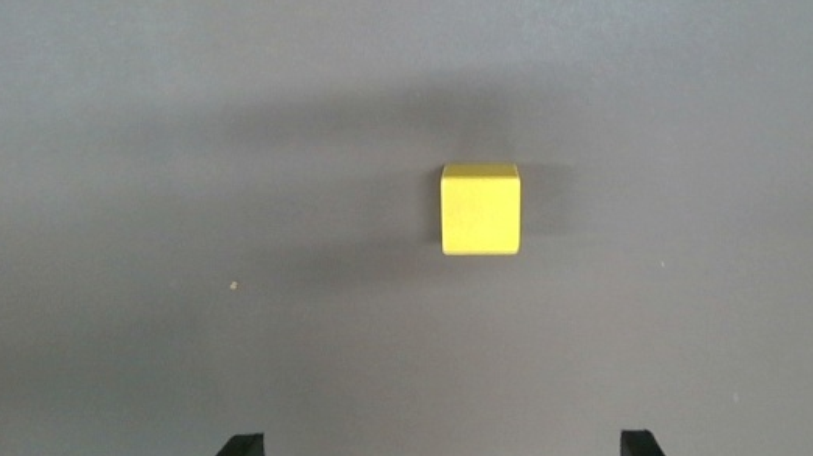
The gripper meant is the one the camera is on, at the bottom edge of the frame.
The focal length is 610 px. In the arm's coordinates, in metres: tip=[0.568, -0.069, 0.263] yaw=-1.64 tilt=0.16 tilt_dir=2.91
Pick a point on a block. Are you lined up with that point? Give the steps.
Block: pixel (480, 210)
Spot straight below the gripper: (471, 223)
Error right in the image ≈ 0.006 m
Error up in the image ≈ 0.008 m
Image right, in the arm's axes = (cos(yaw), sin(yaw)) = (cos(-1.64), sin(-1.64)) = (-0.069, -0.998)
Image up, in the arm's axes = (-sin(yaw), cos(yaw)) = (0.998, -0.069)
Move = error right · image right + error up · image up = 0.006 · (-0.069, -0.998) + 0.008 · (0.998, -0.069) = (0.008, -0.007) m
New position = tip + move = (0.568, -0.069) + (0.008, -0.007) = (0.576, -0.076) m
Length of the move = √(0.008² + (-0.007)²) = 0.011 m
Lined up (within 0.02 m)? 0.011 < 0.02, so yes
